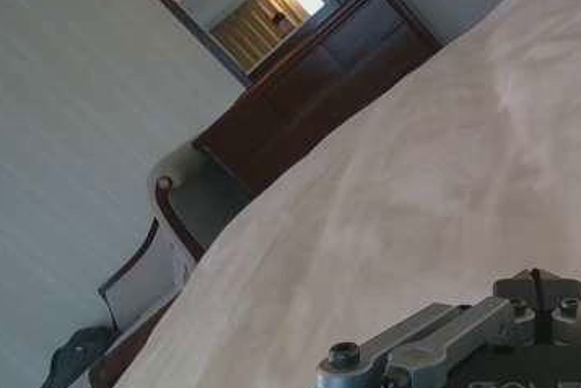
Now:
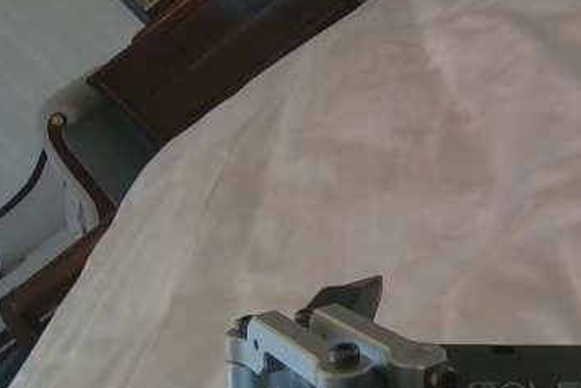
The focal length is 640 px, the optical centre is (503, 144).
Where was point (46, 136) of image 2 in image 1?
[154, 199]
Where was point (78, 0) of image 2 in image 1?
[188, 69]
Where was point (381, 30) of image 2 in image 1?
[453, 73]
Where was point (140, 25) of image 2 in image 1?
[242, 88]
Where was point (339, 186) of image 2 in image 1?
[380, 262]
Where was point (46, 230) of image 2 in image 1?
[158, 290]
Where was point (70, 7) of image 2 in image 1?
[181, 75]
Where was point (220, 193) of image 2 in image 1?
[268, 264]
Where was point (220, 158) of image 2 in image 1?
[280, 223]
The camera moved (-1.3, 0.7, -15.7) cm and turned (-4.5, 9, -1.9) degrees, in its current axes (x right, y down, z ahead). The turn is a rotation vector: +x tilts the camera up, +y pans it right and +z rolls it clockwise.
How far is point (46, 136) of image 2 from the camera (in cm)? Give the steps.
Match in image 1: (154, 199)
Lens distortion: too large to triangulate
Estimated depth ≈ 253.1 cm
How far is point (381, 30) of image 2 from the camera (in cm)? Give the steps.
Match in image 1: (453, 73)
Lens distortion: small
Corrected for the turn = (453, 73) rotated by (4.5, -9, 1.9) degrees = (352, 16)
Shift in x = 352 − 381 = -29 px
Pixels from centre = 352 − 503 = -151 px
Depth = (focal length × move right − pixels from centre × move ahead) ÷ shift = (640 × (-1.3) − (-151) × (-15.7)) ÷ (-29) = (-832 − 2370.7) ÷ (-29) = -3202.7 ÷ (-29) = 110.4 cm
